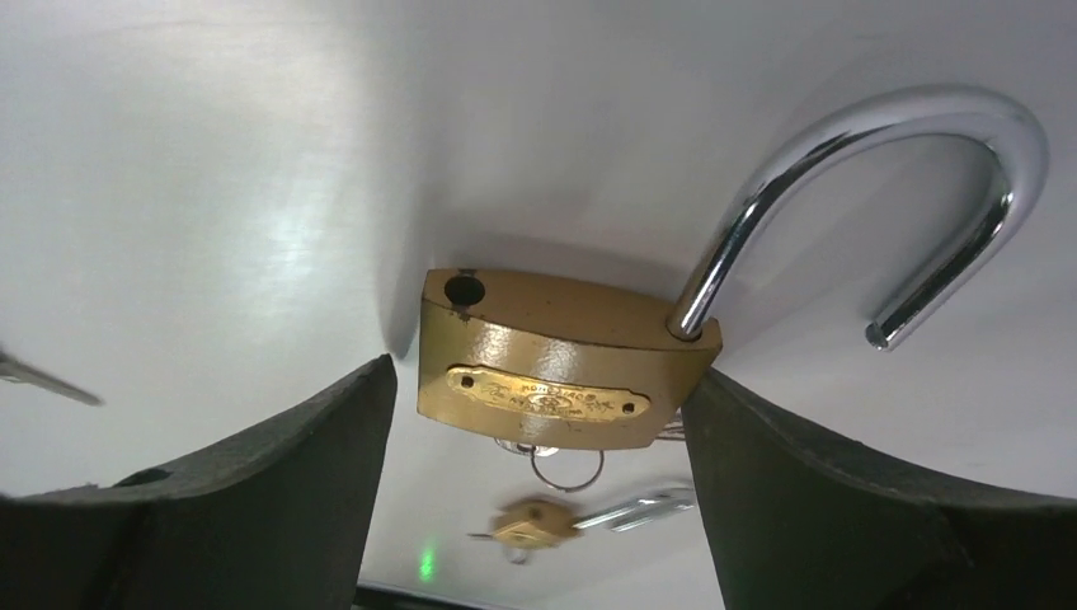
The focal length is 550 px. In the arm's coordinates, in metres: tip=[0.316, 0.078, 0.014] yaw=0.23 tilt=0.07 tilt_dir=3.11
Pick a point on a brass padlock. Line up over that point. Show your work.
Brass padlock: at (567, 361)
Going straight down, the gripper lands at: (537, 367)
Offset right in the picture ≈ 0.008 m
Offset up in the picture ≈ 0.026 m
Picture right, in the arm's axes = (cos(yaw), sin(yaw)) = (cos(0.23), sin(0.23)) = (0.974, 0.228)
Picture up, in the arm's axes = (-sin(yaw), cos(yaw)) = (-0.228, 0.974)
Move = offset right × picture right + offset up × picture up = 0.008 × (0.974, 0.228) + 0.026 × (-0.228, 0.974) = (0.002, 0.027) m
Target = tip + move = (0.316, 0.078) + (0.002, 0.027) = (0.318, 0.105) m
Distance to move = √(0.002² + 0.027²) = 0.027 m
Lined up before moving (within 0.02 m)? 0.027 ≥ 0.02, so no
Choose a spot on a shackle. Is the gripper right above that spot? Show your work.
Shackle: at (970, 113)
Going straight down, the gripper lands at: (537, 367)
Offset right in the picture ≈ 0.072 m
Offset up in the picture ≈ 0.077 m
Picture right, in the arm's axes = (cos(yaw), sin(yaw)) = (cos(0.23), sin(0.23)) = (0.974, 0.228)
Picture up, in the arm's axes = (-sin(yaw), cos(yaw)) = (-0.228, 0.974)
Move = offset right × picture right + offset up × picture up = 0.072 × (0.974, 0.228) + 0.077 × (-0.228, 0.974) = (0.053, 0.091) m
Target = tip + move = (0.316, 0.078) + (0.053, 0.091) = (0.369, 0.169) m
Distance to move = √(0.053² + 0.091²) = 0.105 m
Lined up (within 0.02 m)? 0.105 ≥ 0.02, so no
